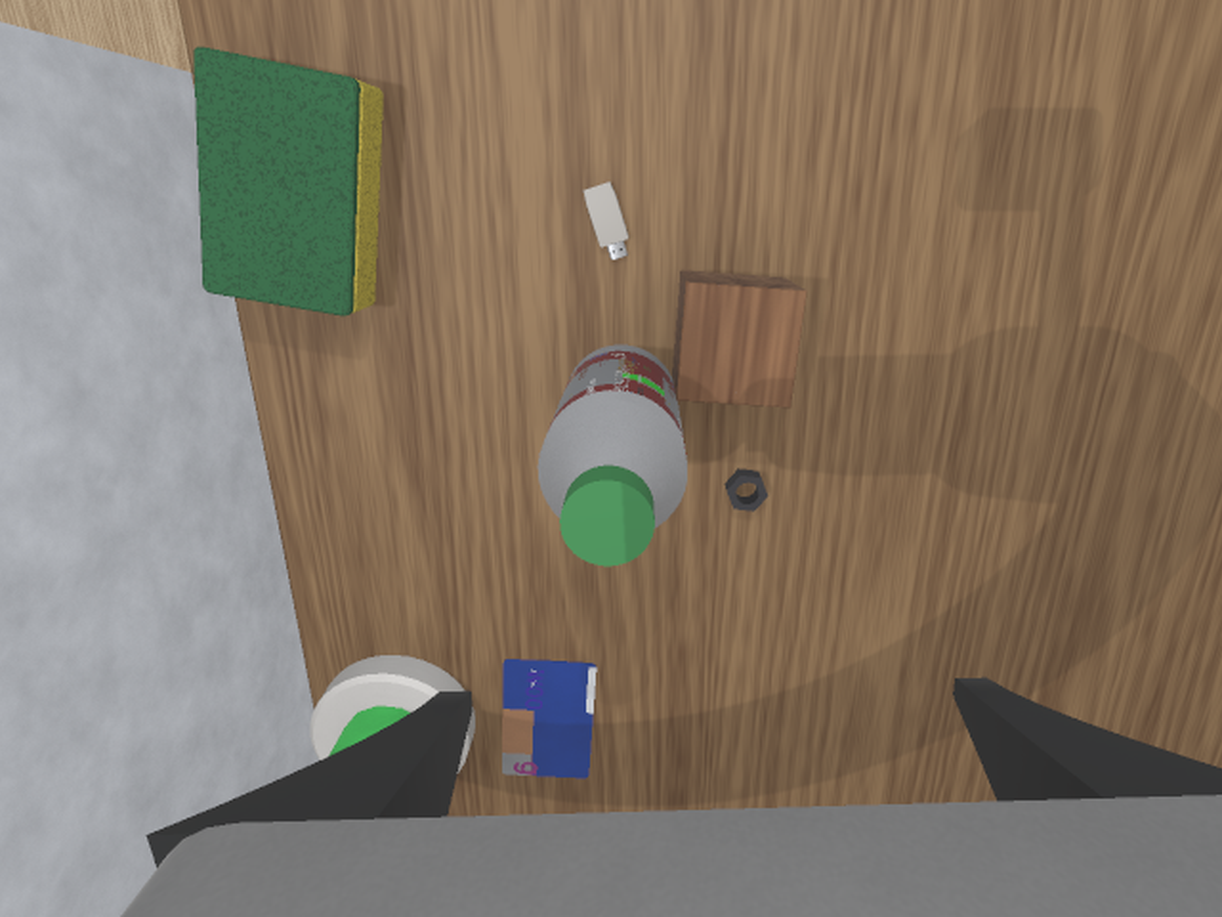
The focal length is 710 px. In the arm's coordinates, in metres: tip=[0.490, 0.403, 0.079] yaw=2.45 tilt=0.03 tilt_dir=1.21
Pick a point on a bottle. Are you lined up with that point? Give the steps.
Bottle: at (613, 455)
Where the gripper would land: (681, 457)
Gap right in the image: about -0.024 m
Gap up in the image: about 0.009 m
Image right, in the arm's axes = (cos(yaw), sin(yaw)) = (cos(2.45), sin(2.45)) = (-0.770, 0.638)
Image up, in the arm's axes = (-sin(yaw), cos(yaw)) = (-0.638, -0.770)
Move = gap right * image right + gap up * image up = -0.024 * (-0.770, 0.638) + 0.009 * (-0.638, -0.770) = (0.013, -0.022) m
Target = tip + move = (0.490, 0.403) + (0.013, -0.022) = (0.503, 0.381) m
Length of the move = sqrt(0.013^2 + (-0.022)^2) = 0.026 m
Lined up (within 0.02 m)? 0.026 >= 0.02, so no
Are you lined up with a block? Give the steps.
Block: at (737, 339)
Where the gripper would land: (681, 457)
Gap right in the image: about 0.026 m
Gap up in the image: about 0.032 m
Image right, in the arm's axes = (cos(yaw), sin(yaw)) = (cos(2.45), sin(2.45)) = (-0.770, 0.638)
Image up, in the arm's axes = (-sin(yaw), cos(yaw)) = (-0.638, -0.770)
Move = gap right * image right + gap up * image up = 0.026 * (-0.770, 0.638) + 0.032 * (-0.638, -0.770) = (-0.040, -0.008) m
Target = tip + move = (0.490, 0.403) + (-0.040, -0.008) = (0.450, 0.395) m
Length of the move = sqrt((-0.040)^2 + (-0.008)^2) = 0.041 m
Lined up (within 0.02 m)? 0.041 >= 0.02, so no
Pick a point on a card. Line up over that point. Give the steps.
Card: at (547, 717)
Where the gripper would land: (681, 457)
Gap right in the image: about -0.077 m
Gap up in the image: about -0.204 m
Image right, in the arm's axes = (cos(yaw), sin(yaw)) = (cos(2.45), sin(2.45)) = (-0.770, 0.638)
Image up, in the arm's axes = (-sin(yaw), cos(yaw)) = (-0.638, -0.770)
Move = gap right * image right + gap up * image up = -0.077 * (-0.770, 0.638) + (-0.204) * (-0.638, -0.770) = (0.189, 0.108) m
Target = tip + move = (0.490, 0.403) + (0.189, 0.108) = (0.679, 0.511) m
Length of the move = sqrt(0.189^2 + 0.108^2) = 0.218 m
Lined up before moving (within 0.02 m)? 0.218 >= 0.02, so no
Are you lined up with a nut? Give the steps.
Nut: at (751, 499)
Where the gripper would land: (681, 457)
Gap right in the image: about 0.041 m
Gap up in the image: about -0.062 m
Image right, in the arm's axes = (cos(yaw), sin(yaw)) = (cos(2.45), sin(2.45)) = (-0.770, 0.638)
Image up, in the arm's axes = (-sin(yaw), cos(yaw)) = (-0.638, -0.770)
Move = gap right * image right + gap up * image up = 0.041 * (-0.770, 0.638) + (-0.062) * (-0.638, -0.770) = (0.008, 0.074) m
Target = tip + move = (0.490, 0.403) + (0.008, 0.074) = (0.498, 0.477) m
Length of the move = sqrt(0.008^2 + 0.074^2) = 0.074 m
Lined up (within 0.02 m)? 0.074 >= 0.02, so no
